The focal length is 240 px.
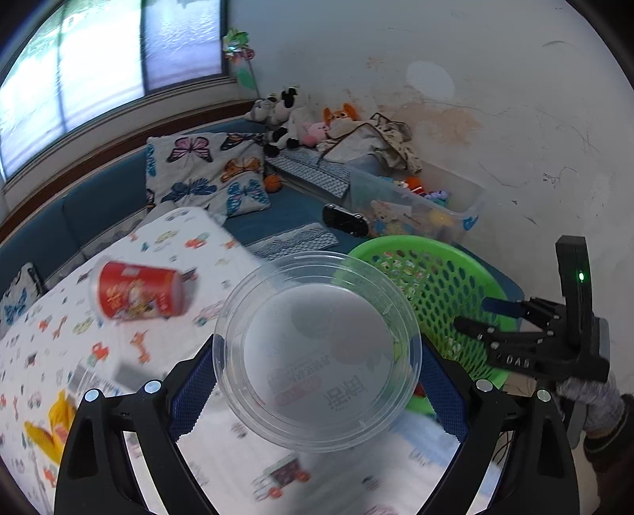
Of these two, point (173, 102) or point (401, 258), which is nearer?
point (401, 258)

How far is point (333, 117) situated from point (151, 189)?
2.860 feet

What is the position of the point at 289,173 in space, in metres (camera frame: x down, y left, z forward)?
(-0.466, 0.132, 1.119)

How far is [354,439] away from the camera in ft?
0.283

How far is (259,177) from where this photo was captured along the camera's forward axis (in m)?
1.094

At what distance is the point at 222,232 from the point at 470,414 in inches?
16.24

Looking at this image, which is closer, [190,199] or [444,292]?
[444,292]

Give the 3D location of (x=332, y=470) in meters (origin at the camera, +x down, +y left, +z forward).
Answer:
(0.171, -0.014, 0.155)

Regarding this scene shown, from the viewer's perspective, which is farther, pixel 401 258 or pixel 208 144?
pixel 208 144

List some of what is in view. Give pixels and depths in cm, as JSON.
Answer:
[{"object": "white wall", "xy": [476, 98], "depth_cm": 52.5}]

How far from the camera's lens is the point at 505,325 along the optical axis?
0.264 m

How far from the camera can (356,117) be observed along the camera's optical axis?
933mm

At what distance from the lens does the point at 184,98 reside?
126.8 centimetres

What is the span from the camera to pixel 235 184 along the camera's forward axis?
99.8 centimetres

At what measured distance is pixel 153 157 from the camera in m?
0.818

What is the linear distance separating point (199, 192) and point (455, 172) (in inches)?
40.72

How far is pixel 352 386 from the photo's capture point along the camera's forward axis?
97mm

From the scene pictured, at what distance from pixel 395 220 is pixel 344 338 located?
2.280 feet
